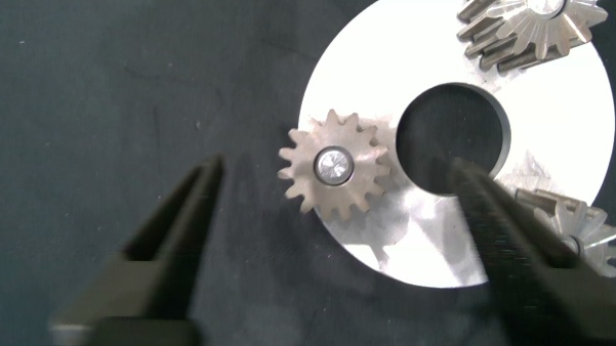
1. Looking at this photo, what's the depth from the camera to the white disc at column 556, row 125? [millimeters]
~150 mm
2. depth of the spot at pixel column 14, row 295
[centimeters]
~17.6 cm
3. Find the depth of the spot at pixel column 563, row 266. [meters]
~0.081 m
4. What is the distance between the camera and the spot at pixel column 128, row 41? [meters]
~0.158 m
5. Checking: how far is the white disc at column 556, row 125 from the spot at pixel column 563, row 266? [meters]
~0.096 m
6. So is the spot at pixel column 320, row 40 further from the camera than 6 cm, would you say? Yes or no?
yes
